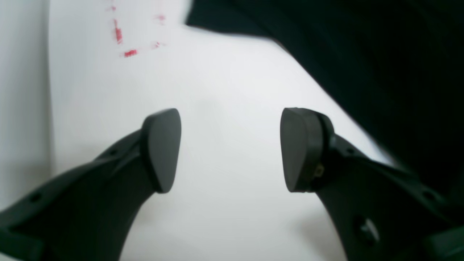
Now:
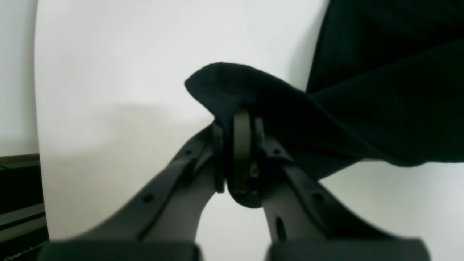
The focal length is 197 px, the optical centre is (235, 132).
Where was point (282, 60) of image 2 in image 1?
[233, 161]
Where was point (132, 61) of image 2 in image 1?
hidden
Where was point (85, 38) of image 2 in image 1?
[101, 145]
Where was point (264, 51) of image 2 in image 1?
[221, 154]
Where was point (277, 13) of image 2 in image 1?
[227, 128]
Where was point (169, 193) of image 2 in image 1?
on the gripper
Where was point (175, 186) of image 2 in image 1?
on the gripper
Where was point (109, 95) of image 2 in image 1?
hidden
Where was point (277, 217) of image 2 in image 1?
on the gripper
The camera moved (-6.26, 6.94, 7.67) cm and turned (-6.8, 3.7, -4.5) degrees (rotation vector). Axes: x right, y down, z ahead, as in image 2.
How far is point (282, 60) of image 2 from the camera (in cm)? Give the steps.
In image 1: (233, 161)
Lens distortion: small
Corrected for the turn = (233, 161) rotated by (6.8, -3.7, 4.5) degrees = (219, 137)
Disparity in y = 137 − 60 = 77 px
Pixels from centre = 137 − 132 = 5 px
Depth = (focal length × move down − pixels from centre × move ahead) ÷ disparity = (197 × 6.94 − 5 × 7.67) ÷ 77 = (1367.18 − 38.35) ÷ 77 = 1328.83 ÷ 77 = 17.3 cm
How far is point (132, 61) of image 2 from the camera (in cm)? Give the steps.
In image 1: hidden, so can't triangulate
Depth ≈ 20.2 cm
